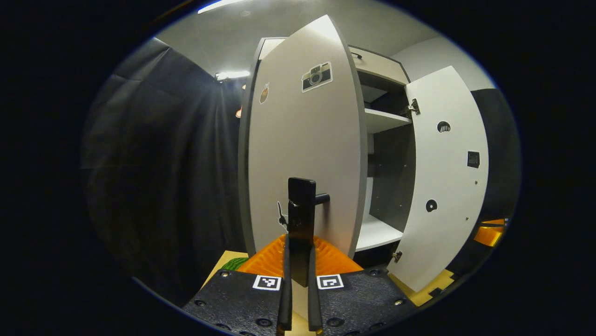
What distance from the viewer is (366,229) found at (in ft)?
1.57

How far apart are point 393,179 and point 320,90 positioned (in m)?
0.50

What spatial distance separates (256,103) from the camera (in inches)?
10.39

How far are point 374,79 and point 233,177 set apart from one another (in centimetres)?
91.5

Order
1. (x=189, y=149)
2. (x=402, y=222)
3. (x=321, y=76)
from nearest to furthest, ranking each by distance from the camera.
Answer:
(x=321, y=76)
(x=402, y=222)
(x=189, y=149)

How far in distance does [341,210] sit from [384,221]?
1.741ft

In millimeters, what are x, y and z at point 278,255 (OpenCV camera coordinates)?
(-15, 74, 97)

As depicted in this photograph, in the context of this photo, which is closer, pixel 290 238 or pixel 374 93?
pixel 290 238

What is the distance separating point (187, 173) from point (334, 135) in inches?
31.55

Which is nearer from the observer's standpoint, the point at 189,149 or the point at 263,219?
the point at 263,219

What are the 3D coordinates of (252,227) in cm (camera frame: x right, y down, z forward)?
(-9.7, 13.8, 28.7)

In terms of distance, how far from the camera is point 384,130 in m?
0.52

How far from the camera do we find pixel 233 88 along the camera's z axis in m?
0.86

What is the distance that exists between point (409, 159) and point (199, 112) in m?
1.04

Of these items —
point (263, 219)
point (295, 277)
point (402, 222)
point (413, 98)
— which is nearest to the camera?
point (295, 277)

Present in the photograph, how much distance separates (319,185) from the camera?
0.469ft

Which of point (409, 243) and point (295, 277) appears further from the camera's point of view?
point (409, 243)

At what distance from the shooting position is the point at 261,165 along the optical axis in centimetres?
23.9

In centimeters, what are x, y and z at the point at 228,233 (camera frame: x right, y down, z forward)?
(-46.6, 48.5, 84.9)

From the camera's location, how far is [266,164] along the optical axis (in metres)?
0.23

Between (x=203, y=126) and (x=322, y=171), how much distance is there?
893mm

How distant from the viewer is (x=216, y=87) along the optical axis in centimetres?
78.4

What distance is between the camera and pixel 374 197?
60.2 centimetres
